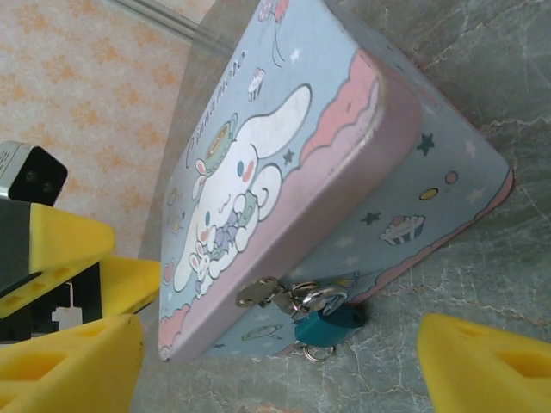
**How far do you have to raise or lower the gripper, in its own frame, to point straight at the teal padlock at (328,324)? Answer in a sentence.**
The TCP, moving up or down in the end effector's frame to center on the teal padlock at (328,324), needs to go 4.4 cm down.

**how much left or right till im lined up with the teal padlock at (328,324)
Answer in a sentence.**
The off-center distance of the teal padlock at (328,324) from the gripper centerline is 2.2 cm right.

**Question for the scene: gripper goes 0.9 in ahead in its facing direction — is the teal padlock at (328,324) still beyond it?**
yep

